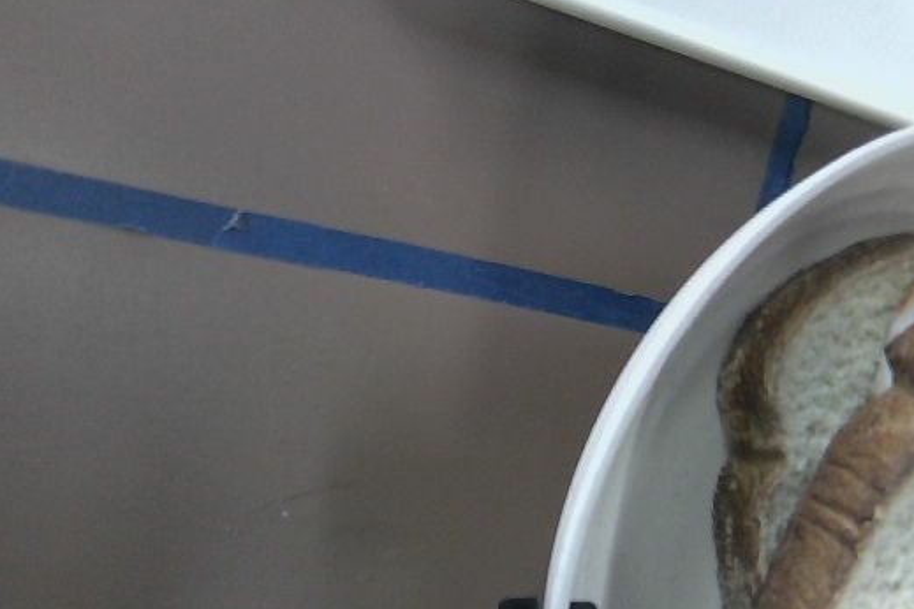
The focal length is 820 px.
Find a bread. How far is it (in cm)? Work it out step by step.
Pixel: (800, 366)
Edges: (721, 377), (829, 435)
Span in the image = √((829 - 721)² + (435 - 377)²) = 123 px
True span ≈ 2.3 cm
Depth = focal length × true span / span in the image = 820 × 2.3 / 123 = 15.3 cm
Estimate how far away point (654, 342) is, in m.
0.156
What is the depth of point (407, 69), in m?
0.195
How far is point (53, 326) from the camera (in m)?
0.182
